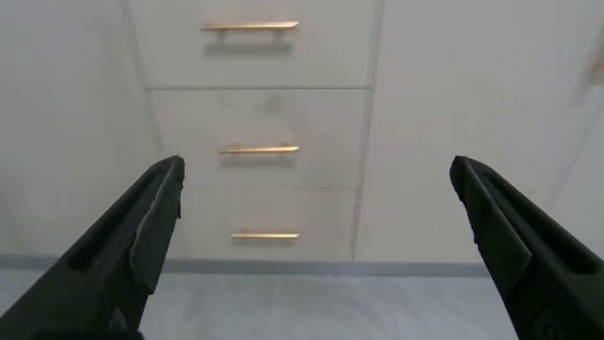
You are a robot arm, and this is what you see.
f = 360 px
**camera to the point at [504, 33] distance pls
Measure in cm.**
61.3 cm.

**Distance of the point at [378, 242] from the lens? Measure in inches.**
36.1 in.

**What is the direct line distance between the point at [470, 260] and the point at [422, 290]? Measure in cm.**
15.8 cm.

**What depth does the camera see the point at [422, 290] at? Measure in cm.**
93.3 cm.

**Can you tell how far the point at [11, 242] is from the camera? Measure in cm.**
93.3 cm.

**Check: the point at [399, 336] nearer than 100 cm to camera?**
Yes.

